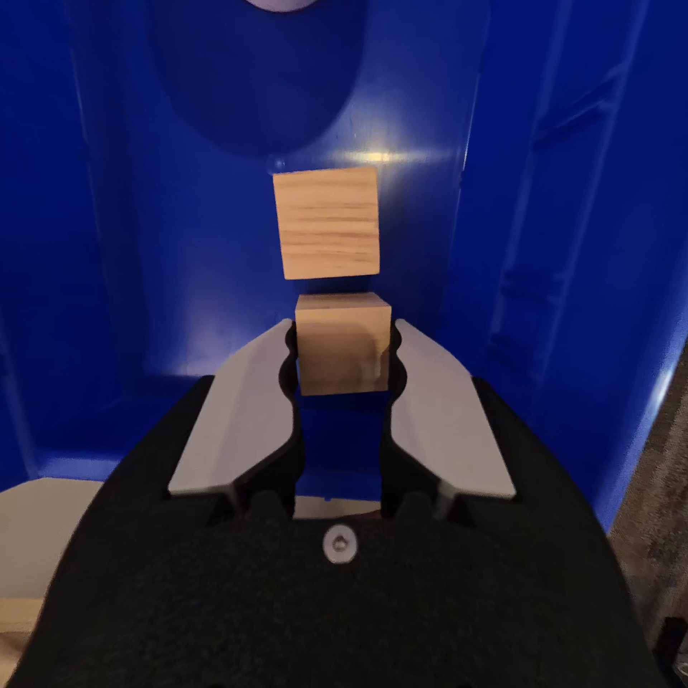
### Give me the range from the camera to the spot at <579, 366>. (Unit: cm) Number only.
7.7

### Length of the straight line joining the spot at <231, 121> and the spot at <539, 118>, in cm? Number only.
12.9

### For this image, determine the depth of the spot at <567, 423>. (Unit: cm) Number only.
7.9

